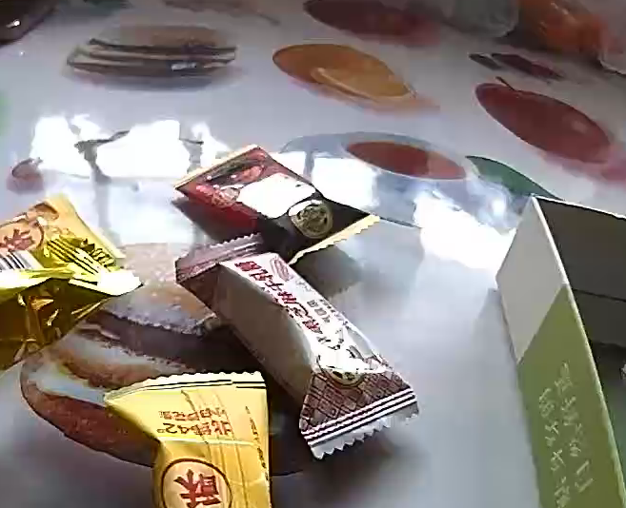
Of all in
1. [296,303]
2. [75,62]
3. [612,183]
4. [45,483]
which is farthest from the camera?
[75,62]

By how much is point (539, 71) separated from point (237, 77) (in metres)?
0.214

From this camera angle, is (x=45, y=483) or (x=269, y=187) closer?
(x=45, y=483)

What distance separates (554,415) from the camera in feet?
0.458

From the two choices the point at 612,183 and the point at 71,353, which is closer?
the point at 71,353

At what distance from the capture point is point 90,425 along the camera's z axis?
0.447 ft

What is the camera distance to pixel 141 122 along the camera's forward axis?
24.9 centimetres

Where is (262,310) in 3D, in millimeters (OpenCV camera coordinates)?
(-13, 15, 151)

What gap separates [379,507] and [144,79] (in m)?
0.236

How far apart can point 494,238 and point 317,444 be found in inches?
4.85

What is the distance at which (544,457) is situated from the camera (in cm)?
14.0

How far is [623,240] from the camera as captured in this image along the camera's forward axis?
180 mm

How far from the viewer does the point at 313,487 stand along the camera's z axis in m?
0.133

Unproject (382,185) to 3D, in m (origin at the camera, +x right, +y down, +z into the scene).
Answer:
(0.028, -0.028, 0.232)

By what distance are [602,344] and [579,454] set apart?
0.227ft

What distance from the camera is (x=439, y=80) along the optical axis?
1.062 ft

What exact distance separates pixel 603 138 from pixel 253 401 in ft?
0.928

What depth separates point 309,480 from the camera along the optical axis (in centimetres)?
13.4

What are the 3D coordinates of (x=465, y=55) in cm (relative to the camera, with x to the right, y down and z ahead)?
(10.3, -13.4, 36.6)

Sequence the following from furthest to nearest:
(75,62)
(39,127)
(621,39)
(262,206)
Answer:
(621,39), (75,62), (39,127), (262,206)

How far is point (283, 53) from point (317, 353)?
231 mm

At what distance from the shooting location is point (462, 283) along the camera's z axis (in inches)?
7.69

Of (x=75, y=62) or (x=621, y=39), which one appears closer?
(x=75, y=62)
